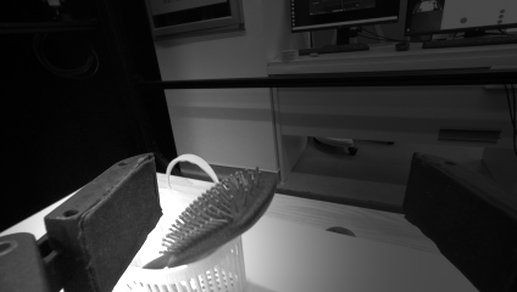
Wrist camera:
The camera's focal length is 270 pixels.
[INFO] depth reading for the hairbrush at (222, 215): 21 cm
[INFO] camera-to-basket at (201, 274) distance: 24 cm
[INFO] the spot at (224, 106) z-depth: 159 cm
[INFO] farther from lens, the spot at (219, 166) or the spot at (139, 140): the spot at (219, 166)
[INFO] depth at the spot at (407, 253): 33 cm
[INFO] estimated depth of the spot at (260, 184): 23 cm
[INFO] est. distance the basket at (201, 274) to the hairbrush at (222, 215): 8 cm
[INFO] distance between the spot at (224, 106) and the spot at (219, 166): 42 cm
